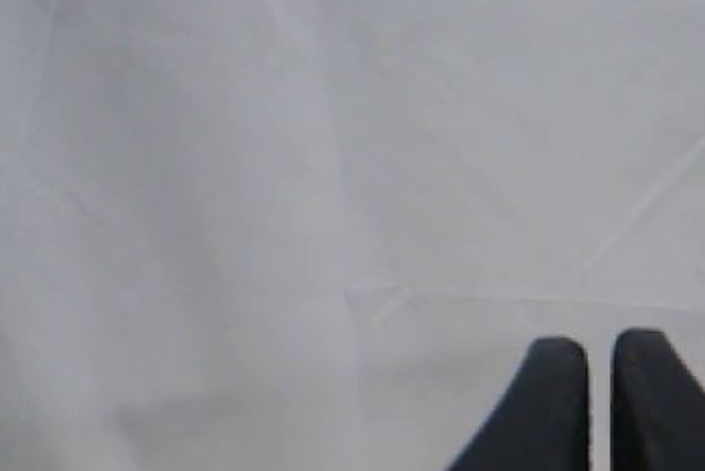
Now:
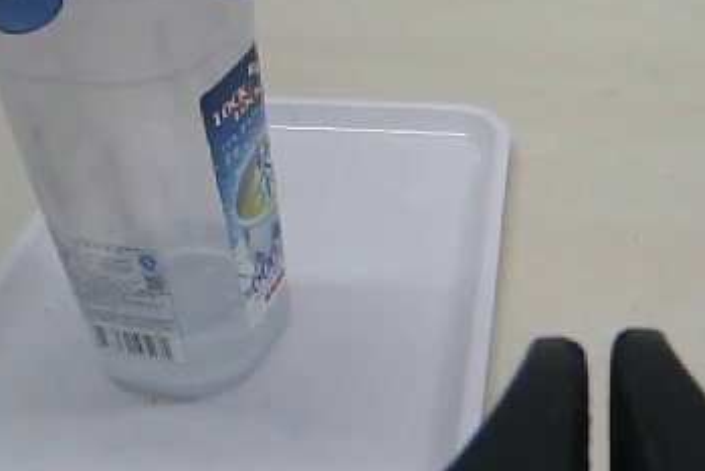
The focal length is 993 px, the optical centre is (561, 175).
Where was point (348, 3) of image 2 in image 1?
out of view
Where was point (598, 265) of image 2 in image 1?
out of view
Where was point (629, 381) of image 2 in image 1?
on the gripper
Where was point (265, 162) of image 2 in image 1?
out of view
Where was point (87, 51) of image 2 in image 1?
out of view
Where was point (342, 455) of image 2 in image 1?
out of view
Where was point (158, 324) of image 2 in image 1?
out of view
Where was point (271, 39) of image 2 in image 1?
out of view
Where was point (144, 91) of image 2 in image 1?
out of view
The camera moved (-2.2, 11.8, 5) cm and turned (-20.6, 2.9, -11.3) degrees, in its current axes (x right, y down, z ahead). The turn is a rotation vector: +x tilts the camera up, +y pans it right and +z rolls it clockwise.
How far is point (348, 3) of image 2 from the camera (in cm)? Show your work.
Match in image 1: out of view, so can't triangulate
Depth: about 64.5 cm
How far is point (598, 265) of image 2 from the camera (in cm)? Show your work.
Match in image 1: out of view, so can't triangulate
Depth: about 42.7 cm
